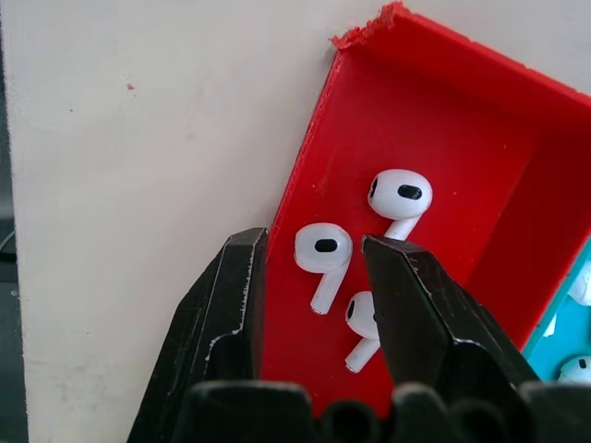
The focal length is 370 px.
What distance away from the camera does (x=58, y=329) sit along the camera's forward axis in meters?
0.121

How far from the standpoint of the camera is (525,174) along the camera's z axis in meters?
0.115

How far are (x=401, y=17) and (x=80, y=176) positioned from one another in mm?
97

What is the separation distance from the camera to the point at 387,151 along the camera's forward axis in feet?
0.364

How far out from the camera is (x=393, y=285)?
0.088m

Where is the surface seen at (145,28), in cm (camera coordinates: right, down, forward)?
(-4.1, -5.4, 10.1)

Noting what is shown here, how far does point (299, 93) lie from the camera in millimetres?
107

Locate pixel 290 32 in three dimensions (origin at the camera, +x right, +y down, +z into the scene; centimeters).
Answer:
(0.0, -5.4, 10.3)

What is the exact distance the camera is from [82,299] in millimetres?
119

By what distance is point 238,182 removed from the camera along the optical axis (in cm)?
11.3

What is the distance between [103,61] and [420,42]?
0.277 ft

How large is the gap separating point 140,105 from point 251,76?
33 millimetres

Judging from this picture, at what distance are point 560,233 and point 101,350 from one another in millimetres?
148

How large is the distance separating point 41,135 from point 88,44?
0.029m

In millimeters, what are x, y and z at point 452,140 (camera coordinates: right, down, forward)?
(49, -25, 111)

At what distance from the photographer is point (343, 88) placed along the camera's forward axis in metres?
0.105

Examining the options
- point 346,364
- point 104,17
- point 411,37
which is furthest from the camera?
point 346,364

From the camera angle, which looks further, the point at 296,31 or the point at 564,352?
the point at 564,352

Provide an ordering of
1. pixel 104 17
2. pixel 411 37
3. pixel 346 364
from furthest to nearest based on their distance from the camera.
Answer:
pixel 346 364 → pixel 104 17 → pixel 411 37

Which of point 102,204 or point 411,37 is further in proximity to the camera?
point 102,204

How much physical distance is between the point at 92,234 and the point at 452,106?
0.117 metres

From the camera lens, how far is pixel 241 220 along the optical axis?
11.5 centimetres

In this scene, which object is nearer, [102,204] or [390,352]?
[390,352]
